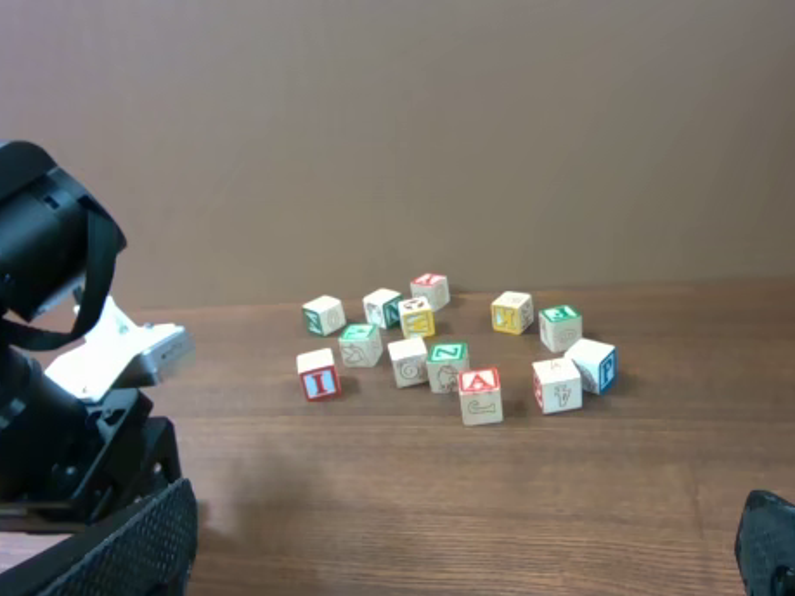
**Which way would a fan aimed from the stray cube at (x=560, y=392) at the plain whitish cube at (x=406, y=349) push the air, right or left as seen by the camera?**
left

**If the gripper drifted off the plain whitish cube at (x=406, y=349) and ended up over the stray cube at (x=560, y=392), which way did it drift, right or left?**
right

